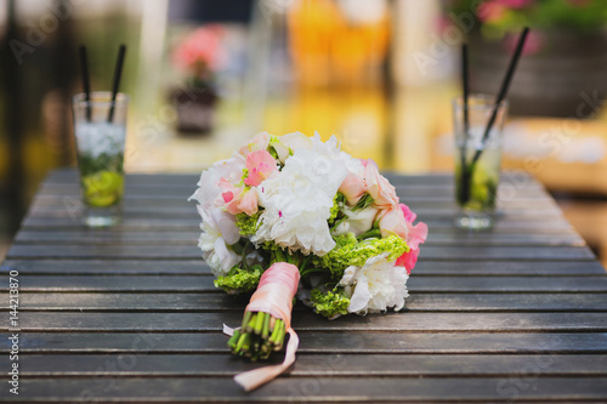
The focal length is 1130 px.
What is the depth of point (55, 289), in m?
1.183
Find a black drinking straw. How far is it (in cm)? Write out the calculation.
Position in the image: (494, 113)
Edges: (460, 202), (527, 27)
Size in the image = √((527 − 460)² + (202 − 27)²) = 187 px
Real size ≈ 23.3 cm
Distance from the camera = focal length × real size ÷ size in the image = 1130 × 23.3 ÷ 187 = 140.8 cm
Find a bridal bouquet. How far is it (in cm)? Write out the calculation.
Position in the image: (302, 239)
Edges: (208, 261), (412, 212)
Size in the image = √((412 − 208)² + (261 − 212)²) = 210 px
Real size ≈ 20.6 cm
Distance from the camera = focal length × real size ÷ size in the image = 1130 × 20.6 ÷ 210 = 110.8 cm
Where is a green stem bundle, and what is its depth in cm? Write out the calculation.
Position in the image: (257, 336)
Edges: (230, 348), (283, 323)
Size in the image = √((283 − 230)² + (348 − 323)²) = 59 px
Real size ≈ 5.3 cm
Distance from the camera = focal length × real size ÷ size in the image = 1130 × 5.3 ÷ 59 = 101.5 cm
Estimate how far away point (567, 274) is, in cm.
124.5
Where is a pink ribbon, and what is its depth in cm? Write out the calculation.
Position in the image: (279, 308)
Edges: (259, 386), (283, 262)
Size in the image = √((283 − 259)² + (386 − 262)²) = 126 px
Real size ≈ 11.7 cm
Distance from the camera = focal length × real size ÷ size in the image = 1130 × 11.7 ÷ 126 = 104.9 cm
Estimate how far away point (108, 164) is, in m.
1.383
